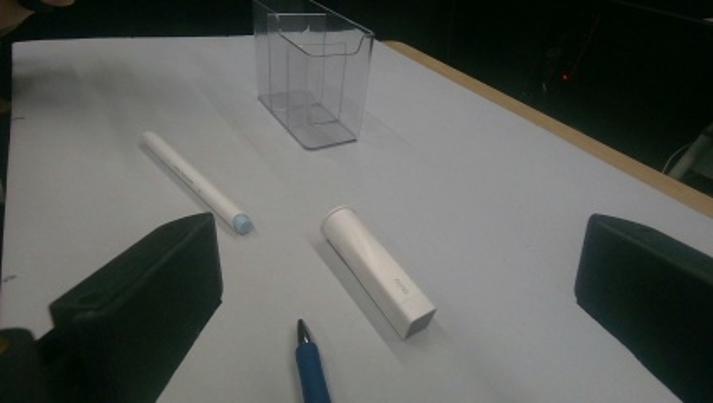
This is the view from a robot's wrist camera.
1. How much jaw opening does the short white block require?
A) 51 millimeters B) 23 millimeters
B
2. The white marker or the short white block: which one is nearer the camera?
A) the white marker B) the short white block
B
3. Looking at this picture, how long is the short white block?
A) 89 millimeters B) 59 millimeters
A
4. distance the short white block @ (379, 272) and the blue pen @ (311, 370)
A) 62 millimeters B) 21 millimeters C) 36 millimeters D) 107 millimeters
A
